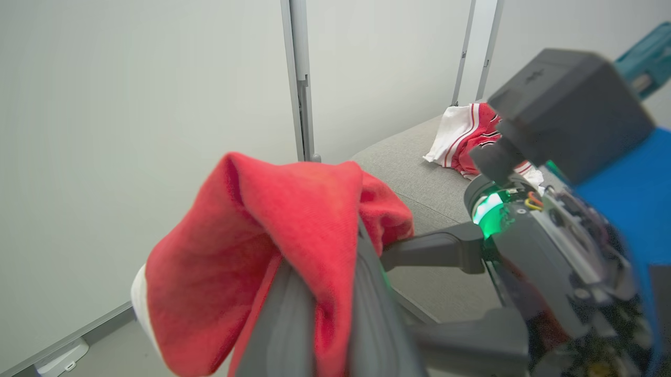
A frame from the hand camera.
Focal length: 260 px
What's the depth to pixel (589, 161)? Answer in a sentence.
Answer: It's roughly 7.0 centimeters from the lens.
What's the depth to pixel (430, 62)? Answer in a sentence.
Answer: It's roughly 115.0 centimeters from the lens.
What's the depth to pixel (464, 252)? Answer in a sentence.
Answer: It's roughly 13.9 centimeters from the lens.
What's the depth to pixel (162, 110)? Answer in a sentence.
Answer: It's roughly 52.9 centimeters from the lens.
What's the depth to pixel (148, 103)? Answer in a sentence.
Answer: It's roughly 50.7 centimeters from the lens.
What's the depth to pixel (468, 308)? Answer in a sentence.
Answer: It's roughly 41.9 centimeters from the lens.
What depth would a depth sensor at the camera report for pixel (180, 131)? Tell me briefly.
Answer: Somewhere near 56.7 centimeters.
So how far is pixel (468, 308) from pixel (180, 131)? Answer in a sentence.
Answer: My estimate is 67.2 centimeters.
